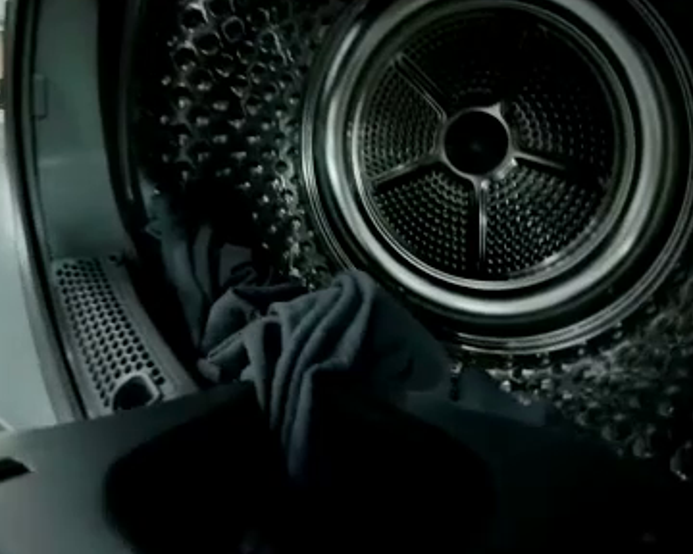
The z-distance from the camera to the spot at pixel 210,106 is 12.6 inches.
As the crow flies, the spot at pixel 255,116 to the spot at pixel 245,41 is 4.5 inches.
Of the spot at pixel 260,108 and the spot at pixel 205,85, the one farther from the camera is the spot at pixel 260,108.
Measured from the camera, the closer of the spot at pixel 372,220 and the spot at pixel 245,41 is the spot at pixel 245,41.
